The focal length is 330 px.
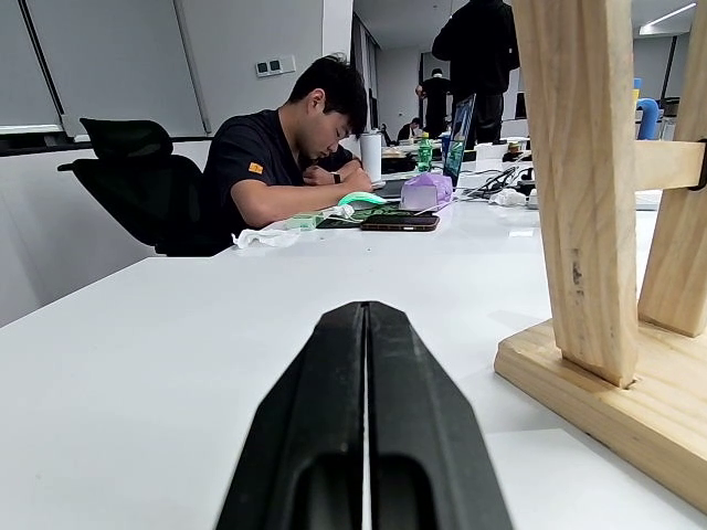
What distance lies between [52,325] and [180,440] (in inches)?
10.82

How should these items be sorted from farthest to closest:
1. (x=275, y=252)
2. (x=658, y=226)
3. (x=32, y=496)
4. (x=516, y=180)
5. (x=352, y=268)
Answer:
(x=516, y=180)
(x=275, y=252)
(x=352, y=268)
(x=658, y=226)
(x=32, y=496)

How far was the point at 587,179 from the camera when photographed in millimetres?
139

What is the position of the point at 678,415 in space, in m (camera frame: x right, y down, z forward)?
(0.149, 0.059, 0.155)

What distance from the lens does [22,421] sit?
22.2 centimetres

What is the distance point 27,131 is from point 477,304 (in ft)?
5.780

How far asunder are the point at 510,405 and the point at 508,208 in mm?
607

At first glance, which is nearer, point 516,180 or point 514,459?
point 514,459

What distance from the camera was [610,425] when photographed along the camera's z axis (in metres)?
0.168

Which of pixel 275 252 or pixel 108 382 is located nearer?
pixel 108 382

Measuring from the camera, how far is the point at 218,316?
0.346 meters

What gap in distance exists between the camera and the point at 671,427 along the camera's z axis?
149 millimetres

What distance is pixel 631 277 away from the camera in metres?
0.152

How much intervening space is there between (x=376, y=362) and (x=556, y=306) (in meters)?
0.158

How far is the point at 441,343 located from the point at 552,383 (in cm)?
9.0

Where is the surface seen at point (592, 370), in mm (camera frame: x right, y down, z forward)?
(128, 45, 186)

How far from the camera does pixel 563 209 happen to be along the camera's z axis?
0.496 ft

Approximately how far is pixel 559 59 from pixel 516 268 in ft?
0.982

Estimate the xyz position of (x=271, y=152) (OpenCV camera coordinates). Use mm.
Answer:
(-240, -364, 893)

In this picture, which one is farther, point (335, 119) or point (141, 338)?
point (335, 119)

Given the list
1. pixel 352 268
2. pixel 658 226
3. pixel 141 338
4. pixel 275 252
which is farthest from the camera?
pixel 275 252

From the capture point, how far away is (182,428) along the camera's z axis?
0.208 metres

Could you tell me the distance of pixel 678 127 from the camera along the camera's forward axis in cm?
19.0
